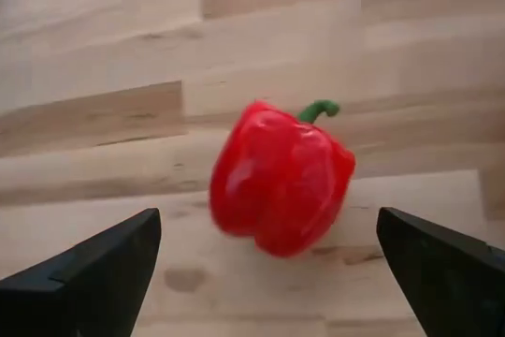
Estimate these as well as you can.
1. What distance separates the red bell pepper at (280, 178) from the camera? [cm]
16.1 centimeters.
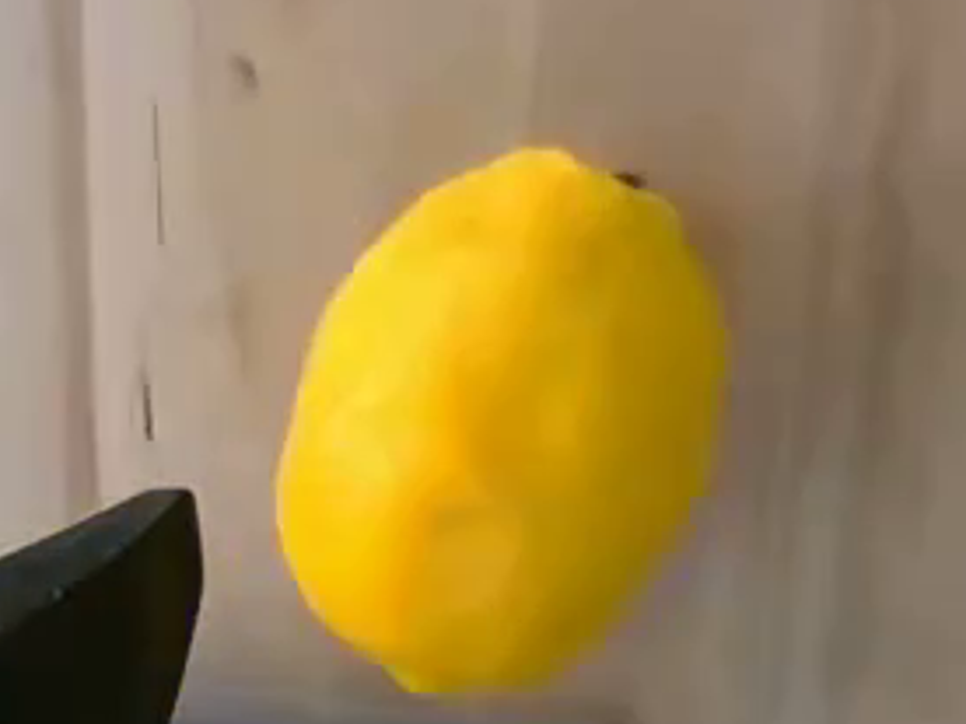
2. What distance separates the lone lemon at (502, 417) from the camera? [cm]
14.5 centimeters.
